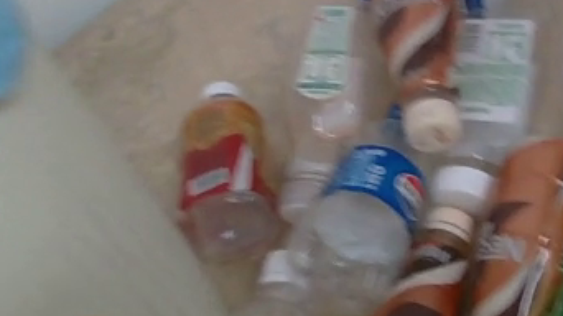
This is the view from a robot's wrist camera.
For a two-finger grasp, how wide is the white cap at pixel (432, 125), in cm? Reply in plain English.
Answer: Approximately 3.3 centimetres.
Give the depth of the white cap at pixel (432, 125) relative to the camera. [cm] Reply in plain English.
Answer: About 36.7 centimetres.
